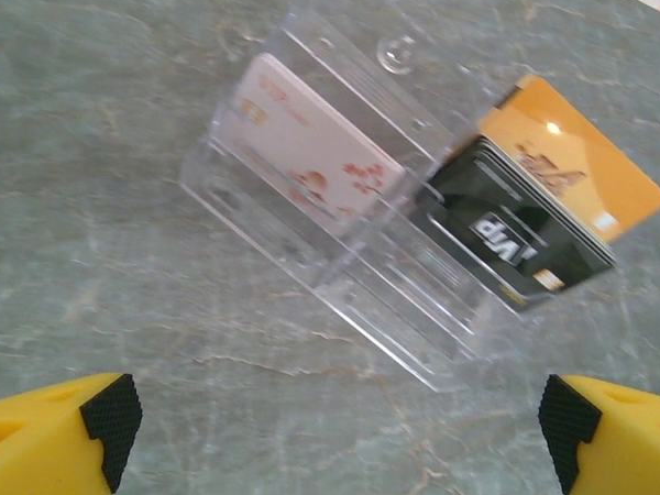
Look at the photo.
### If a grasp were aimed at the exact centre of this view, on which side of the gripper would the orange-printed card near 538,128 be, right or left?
right

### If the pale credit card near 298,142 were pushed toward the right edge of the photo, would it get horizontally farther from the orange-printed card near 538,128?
no

